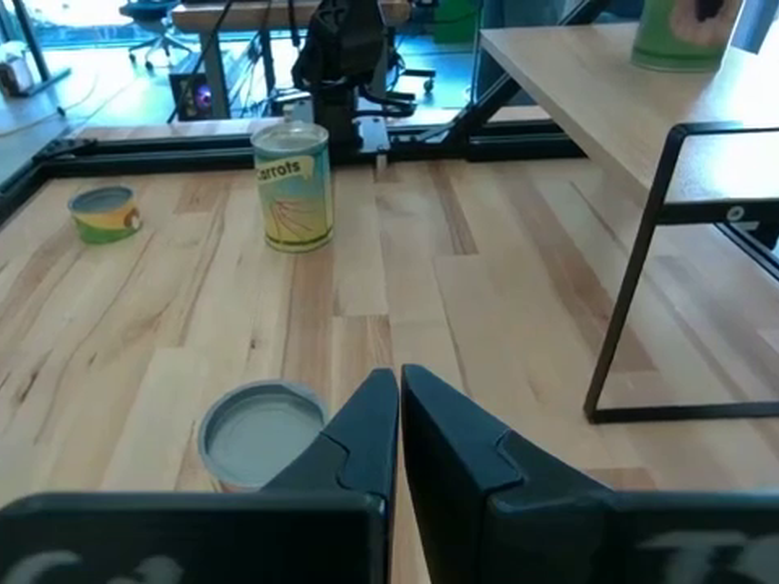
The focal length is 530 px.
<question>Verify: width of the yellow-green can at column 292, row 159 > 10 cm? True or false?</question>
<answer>false</answer>
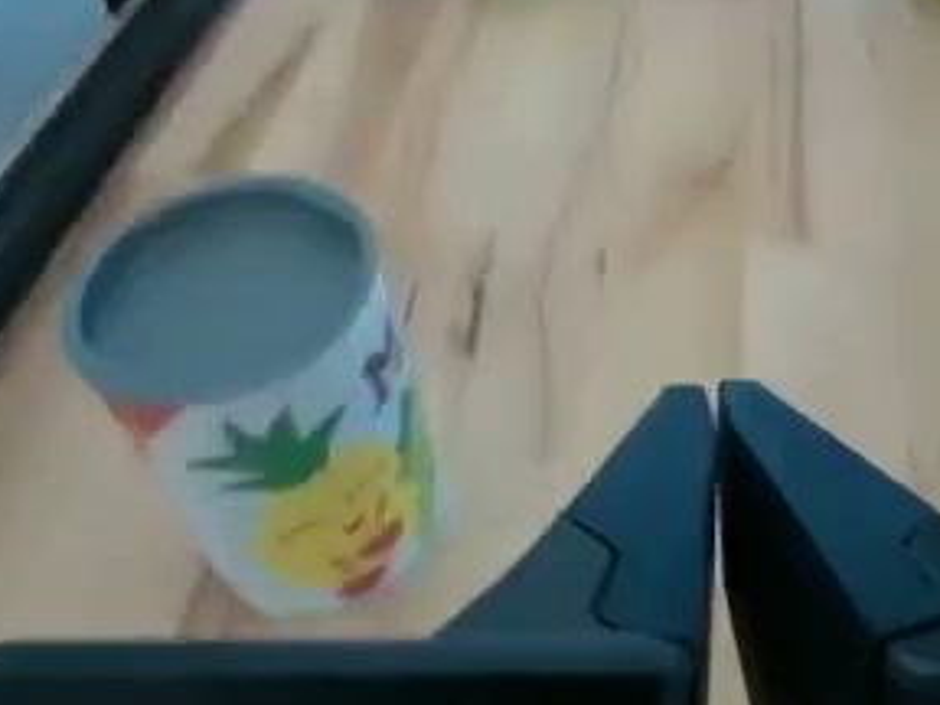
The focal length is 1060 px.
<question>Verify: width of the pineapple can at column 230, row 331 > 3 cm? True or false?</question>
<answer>true</answer>
